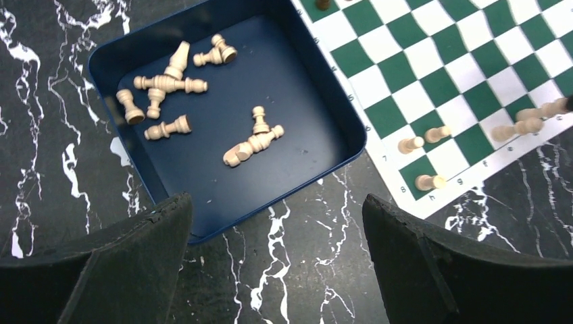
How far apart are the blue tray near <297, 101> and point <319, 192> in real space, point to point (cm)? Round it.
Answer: 10
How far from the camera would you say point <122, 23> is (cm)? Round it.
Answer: 30
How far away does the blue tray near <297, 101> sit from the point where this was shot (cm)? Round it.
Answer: 30
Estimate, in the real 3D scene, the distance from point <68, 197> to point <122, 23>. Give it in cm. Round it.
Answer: 18
